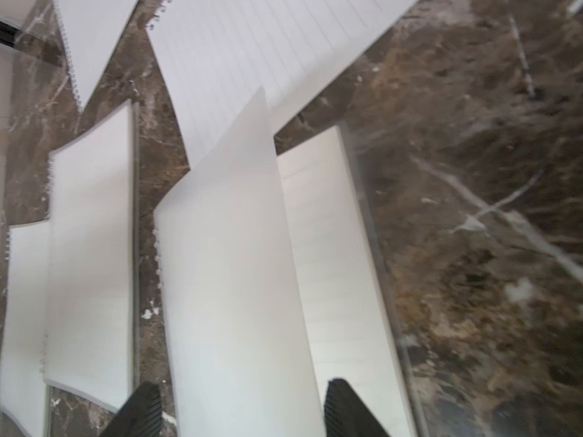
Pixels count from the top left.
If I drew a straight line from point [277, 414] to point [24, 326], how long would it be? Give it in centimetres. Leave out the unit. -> 42.5
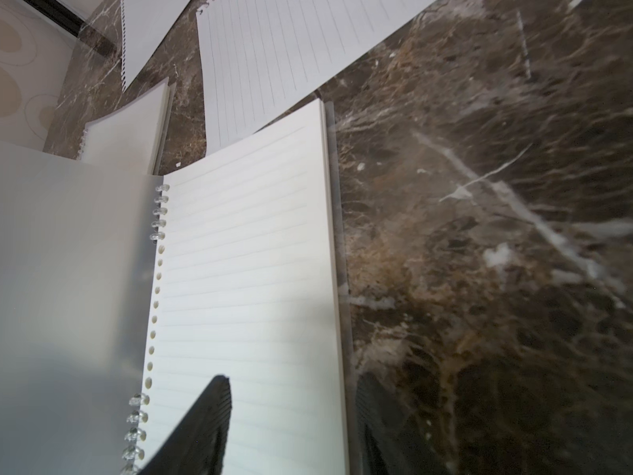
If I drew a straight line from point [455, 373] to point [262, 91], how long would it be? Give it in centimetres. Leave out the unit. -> 18.9
